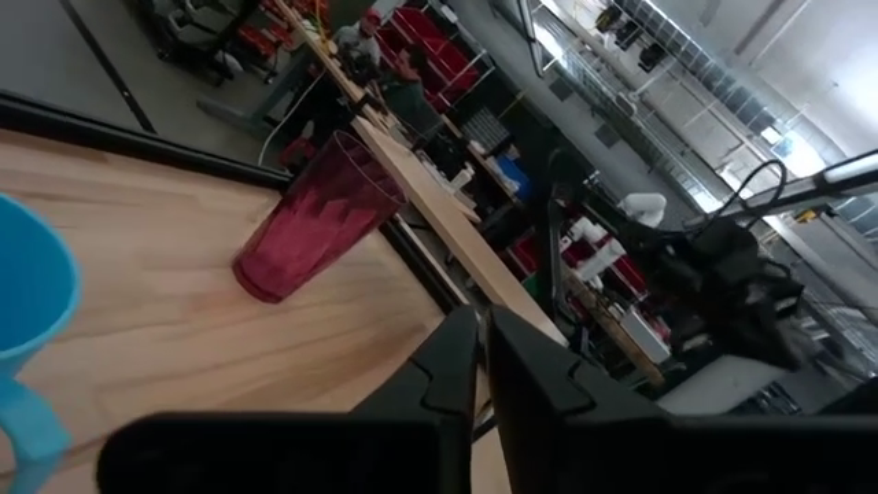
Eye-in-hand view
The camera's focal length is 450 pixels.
> To swap the blue mug and the red tumbler, which way should someone at the camera slide the red tumbler, right or left?
1: left
2: right
1
> Say the blue mug is blown rightward. Does it drift toward the edge or the middle of the image?
1: the middle
2: the edge
1
> To bring the red tumbler and the gripper together by moving only the gripper, which way should it go in the camera view: left or right?
1: left
2: right
1
> A robot ignoring depth compares the image sizes of the blue mug and the red tumbler. Would it underestimate or overestimate the true size of the blue mug relative to the red tumbler?
1: overestimate
2: underestimate
1
